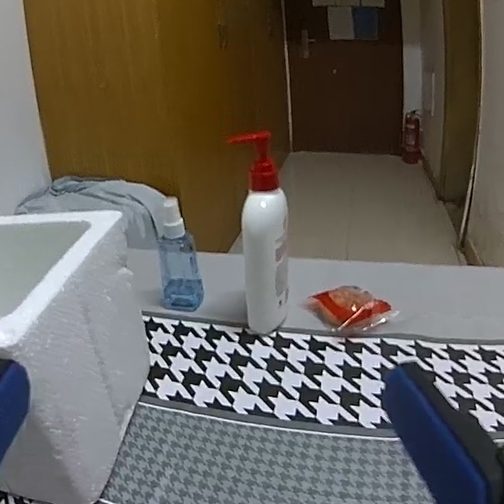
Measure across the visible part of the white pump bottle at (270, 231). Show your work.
Real size ≈ 4.6 cm
Opposite edges: (241, 234), (288, 230)
Size in the image = √((288 − 241)² + (234 − 230)²) = 47 px
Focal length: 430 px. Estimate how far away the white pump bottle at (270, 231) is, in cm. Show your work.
Distance = focal length × real size / size in the image = 430 × 4.6 / 47 = 42.1 cm
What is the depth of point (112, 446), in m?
0.293
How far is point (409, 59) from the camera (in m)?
3.199
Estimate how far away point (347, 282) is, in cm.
50.8
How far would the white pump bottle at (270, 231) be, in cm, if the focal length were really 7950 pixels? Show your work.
Distance = focal length × real size / size in the image = 7950 × 4.6 / 47 = 778.1 cm
